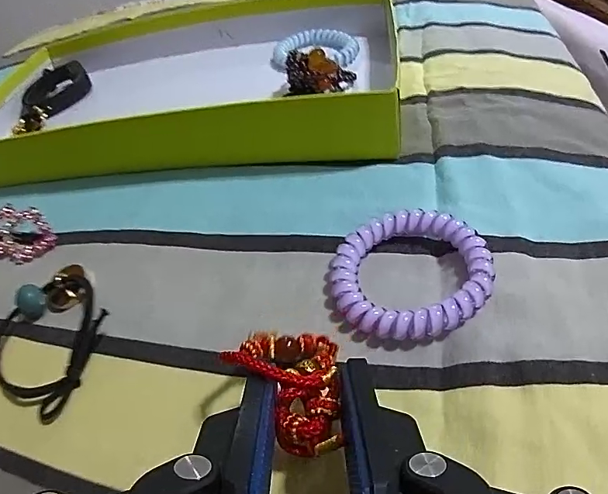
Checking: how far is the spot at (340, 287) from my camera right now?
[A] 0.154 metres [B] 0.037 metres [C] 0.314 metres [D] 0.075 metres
A
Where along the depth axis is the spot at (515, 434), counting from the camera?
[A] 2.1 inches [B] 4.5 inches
B
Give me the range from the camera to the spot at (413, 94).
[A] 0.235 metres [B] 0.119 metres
A
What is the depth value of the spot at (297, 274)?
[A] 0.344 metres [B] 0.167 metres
B
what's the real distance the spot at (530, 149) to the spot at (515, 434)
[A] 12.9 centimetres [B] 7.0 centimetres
A
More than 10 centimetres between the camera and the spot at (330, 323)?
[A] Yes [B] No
A
